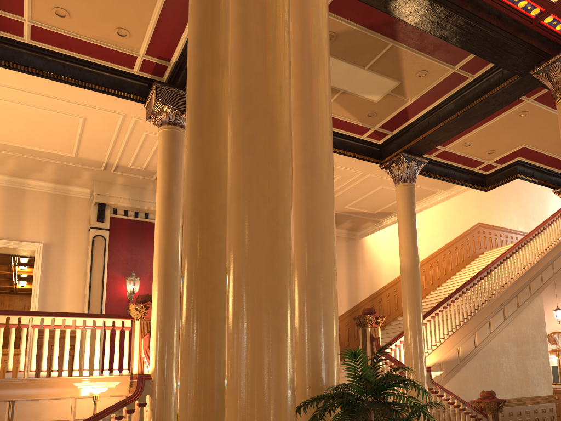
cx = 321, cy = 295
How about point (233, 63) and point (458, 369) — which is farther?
point (458, 369)

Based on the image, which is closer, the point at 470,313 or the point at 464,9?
the point at 464,9

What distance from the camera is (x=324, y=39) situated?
12.7 feet

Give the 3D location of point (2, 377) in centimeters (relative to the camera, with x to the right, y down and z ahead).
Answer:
(-903, 237, 1368)

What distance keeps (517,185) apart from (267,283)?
1941 centimetres

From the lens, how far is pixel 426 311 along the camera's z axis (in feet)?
44.9

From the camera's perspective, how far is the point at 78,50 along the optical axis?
610cm

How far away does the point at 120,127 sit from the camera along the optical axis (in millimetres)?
8174

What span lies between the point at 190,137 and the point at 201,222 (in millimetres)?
629

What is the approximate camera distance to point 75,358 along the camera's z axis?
6607 millimetres

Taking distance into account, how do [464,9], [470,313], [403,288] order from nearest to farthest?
[464,9] < [403,288] < [470,313]

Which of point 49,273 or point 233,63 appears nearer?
point 233,63

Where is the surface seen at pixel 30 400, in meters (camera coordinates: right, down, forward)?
(-3.75, 1.38, 6.26)

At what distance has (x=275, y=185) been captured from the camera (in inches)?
94.9

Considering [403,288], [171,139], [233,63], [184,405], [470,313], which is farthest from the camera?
[470,313]

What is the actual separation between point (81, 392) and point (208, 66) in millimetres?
5008

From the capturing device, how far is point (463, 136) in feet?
28.5

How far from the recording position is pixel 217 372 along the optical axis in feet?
9.68

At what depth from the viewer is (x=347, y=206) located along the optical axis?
1222 centimetres

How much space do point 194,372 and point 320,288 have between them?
1.08m

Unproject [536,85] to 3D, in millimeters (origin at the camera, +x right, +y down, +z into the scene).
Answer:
(3034, -2955, 6717)

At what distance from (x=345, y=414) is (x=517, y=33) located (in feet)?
18.1

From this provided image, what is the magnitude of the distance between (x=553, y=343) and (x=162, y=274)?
15633 mm
